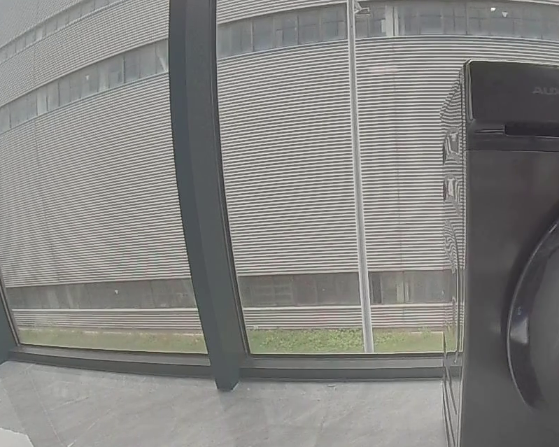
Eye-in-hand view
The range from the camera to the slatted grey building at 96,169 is 1451 mm.
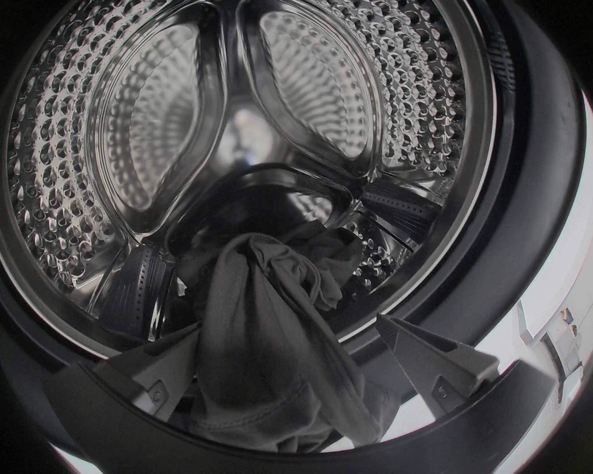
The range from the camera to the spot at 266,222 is 293 mm.
